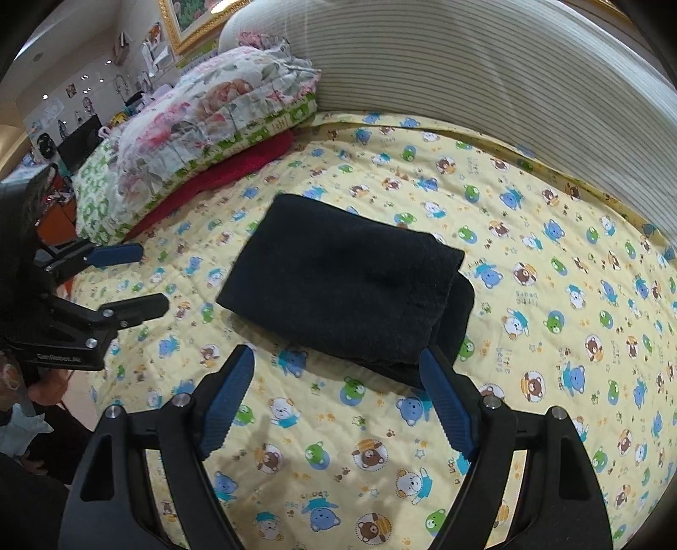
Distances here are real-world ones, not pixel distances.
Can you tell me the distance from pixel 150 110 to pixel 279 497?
2.017 ft

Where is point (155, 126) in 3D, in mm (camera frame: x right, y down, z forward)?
(-300, -254, 299)

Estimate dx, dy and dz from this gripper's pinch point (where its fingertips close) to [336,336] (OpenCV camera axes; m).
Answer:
(-0.001, 0.010, 0.075)

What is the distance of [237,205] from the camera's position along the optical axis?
0.405m

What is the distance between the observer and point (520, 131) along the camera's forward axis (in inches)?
10.23

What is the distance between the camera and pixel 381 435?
19.6cm

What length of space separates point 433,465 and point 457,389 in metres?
0.147

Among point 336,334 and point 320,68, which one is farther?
point 320,68

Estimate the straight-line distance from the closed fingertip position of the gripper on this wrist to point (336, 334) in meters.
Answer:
0.076

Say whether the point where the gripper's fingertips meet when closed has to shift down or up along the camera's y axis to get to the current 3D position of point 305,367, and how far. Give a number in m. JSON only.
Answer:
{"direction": "down", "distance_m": 0.050}

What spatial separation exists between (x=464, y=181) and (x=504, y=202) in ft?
0.212

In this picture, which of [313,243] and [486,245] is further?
[486,245]

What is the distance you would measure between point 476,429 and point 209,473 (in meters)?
0.258

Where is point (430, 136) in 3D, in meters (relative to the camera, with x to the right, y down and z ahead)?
(0.146, -0.223, 0.343)

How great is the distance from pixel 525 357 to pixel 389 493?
17.7 centimetres

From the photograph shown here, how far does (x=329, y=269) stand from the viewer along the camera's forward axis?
23.3 cm

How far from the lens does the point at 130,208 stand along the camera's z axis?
32.7cm

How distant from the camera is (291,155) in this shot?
1.499ft

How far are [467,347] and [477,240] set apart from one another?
13.7 cm

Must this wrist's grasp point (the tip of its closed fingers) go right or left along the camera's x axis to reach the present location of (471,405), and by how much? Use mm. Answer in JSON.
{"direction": "right", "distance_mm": 44}

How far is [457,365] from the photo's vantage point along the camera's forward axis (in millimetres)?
214

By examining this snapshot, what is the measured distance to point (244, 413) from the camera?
22.2 cm

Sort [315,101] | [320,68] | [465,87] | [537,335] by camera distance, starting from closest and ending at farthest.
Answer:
[537,335]
[465,87]
[320,68]
[315,101]

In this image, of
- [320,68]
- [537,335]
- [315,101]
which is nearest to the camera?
[537,335]

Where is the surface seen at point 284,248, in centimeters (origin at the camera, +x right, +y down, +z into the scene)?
(-5.1, -3.0, 25.6)

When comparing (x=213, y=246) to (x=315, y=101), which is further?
(x=315, y=101)

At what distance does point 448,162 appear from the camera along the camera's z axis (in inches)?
12.90
